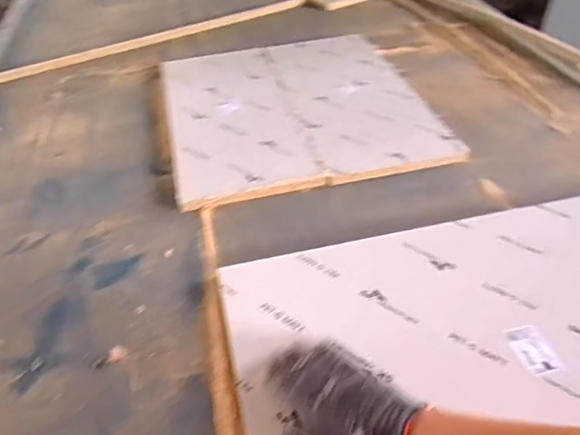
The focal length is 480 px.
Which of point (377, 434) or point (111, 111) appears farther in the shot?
point (111, 111)

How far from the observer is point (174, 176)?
2.777 ft

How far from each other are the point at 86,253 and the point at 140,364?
23.0 centimetres

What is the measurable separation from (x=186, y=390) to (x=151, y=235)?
281mm

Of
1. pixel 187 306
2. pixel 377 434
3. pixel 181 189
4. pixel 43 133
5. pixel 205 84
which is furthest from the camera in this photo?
pixel 205 84

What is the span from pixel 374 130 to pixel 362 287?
1.330 feet

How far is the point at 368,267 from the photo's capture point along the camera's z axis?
2.170 ft

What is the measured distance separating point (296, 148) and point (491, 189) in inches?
13.73

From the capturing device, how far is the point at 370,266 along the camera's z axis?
66.4 cm

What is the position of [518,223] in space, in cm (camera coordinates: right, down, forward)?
(33.9, 0.9, 71.7)

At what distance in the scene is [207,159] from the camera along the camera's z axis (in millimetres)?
876

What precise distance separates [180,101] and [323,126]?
0.335 meters

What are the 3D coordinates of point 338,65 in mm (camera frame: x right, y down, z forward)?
(118, -373, 1174)

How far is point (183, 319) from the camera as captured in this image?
24.87 inches

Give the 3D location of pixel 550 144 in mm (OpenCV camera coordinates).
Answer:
(513, -145, 958)

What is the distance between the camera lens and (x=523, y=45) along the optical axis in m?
1.291

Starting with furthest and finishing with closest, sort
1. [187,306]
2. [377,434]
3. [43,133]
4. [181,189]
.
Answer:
[43,133], [181,189], [187,306], [377,434]

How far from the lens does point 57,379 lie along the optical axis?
22.65 inches

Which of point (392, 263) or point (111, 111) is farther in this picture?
point (111, 111)

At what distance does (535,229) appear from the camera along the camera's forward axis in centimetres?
70.6

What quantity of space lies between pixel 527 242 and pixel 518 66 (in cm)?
69.5

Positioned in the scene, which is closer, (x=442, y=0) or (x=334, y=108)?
(x=334, y=108)

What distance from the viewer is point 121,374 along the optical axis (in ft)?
1.883
